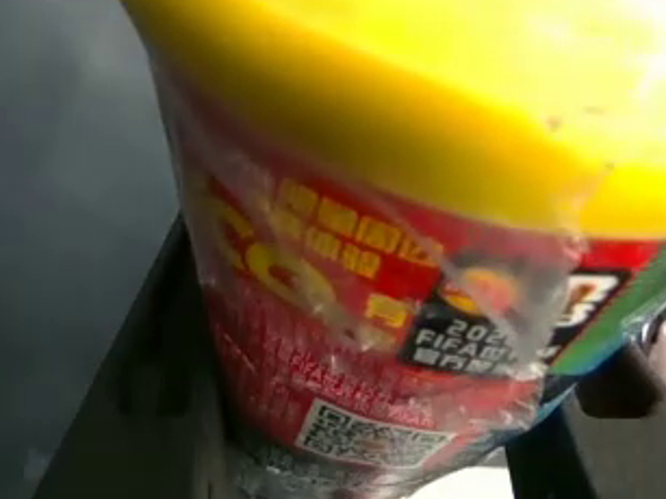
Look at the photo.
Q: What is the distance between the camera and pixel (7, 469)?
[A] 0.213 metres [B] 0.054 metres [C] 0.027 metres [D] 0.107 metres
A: [A]
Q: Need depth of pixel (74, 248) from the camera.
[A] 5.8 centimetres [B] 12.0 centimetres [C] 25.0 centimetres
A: [C]
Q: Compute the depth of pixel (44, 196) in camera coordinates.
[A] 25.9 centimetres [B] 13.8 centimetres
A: [A]
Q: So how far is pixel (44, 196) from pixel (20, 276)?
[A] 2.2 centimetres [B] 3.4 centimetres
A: [B]
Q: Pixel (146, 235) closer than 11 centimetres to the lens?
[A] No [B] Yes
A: [A]
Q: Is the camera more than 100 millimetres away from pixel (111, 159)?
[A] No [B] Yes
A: [B]
